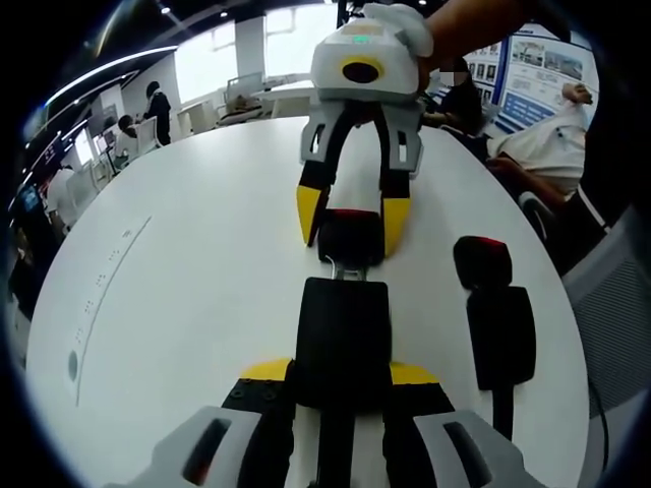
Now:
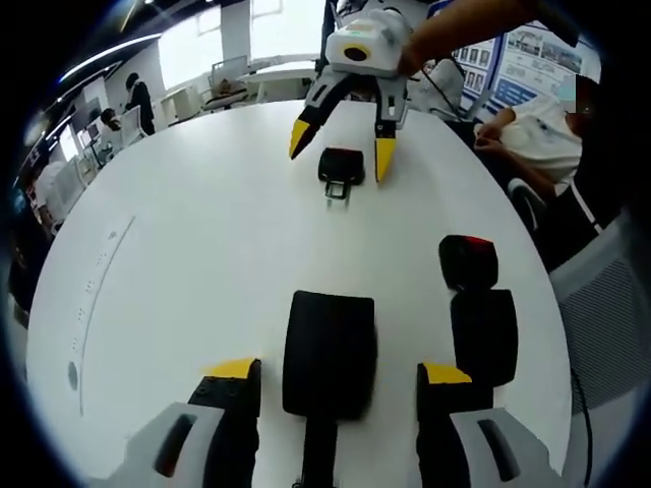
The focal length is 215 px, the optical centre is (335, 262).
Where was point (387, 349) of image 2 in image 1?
[403, 349]
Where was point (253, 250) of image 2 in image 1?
[268, 252]
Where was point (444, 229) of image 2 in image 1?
[456, 236]
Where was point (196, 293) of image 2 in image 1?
[209, 291]
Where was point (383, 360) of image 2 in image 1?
[400, 360]
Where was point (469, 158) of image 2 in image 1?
[478, 168]
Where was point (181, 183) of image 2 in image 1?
[197, 190]
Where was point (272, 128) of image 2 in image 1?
[285, 144]
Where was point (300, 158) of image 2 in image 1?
hidden
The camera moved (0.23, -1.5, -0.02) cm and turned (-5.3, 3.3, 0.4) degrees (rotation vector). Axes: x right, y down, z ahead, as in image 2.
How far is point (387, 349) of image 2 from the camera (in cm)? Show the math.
Same point in image 1: (403, 349)
Lens distortion: too large to triangulate
Estimated depth ~ 13.8 cm
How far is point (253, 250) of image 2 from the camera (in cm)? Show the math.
Same point in image 1: (268, 252)
Lens distortion: small
With the camera's turn undone = (268, 252) rotated by (5.3, -3.3, -0.4) degrees = (253, 232)
Shift in y = 232 - 250 = -18 px
Pixels from centre = 232 - 262 = -30 px
Depth = (focal length * move down - pixels from centre * move ahead) / shift = (215 * (-1.5) - (-30) * (-0.02)) / (-18) = (-322.5 - 0.6) / (-18) = -323.1 / (-18) = 18.0 cm
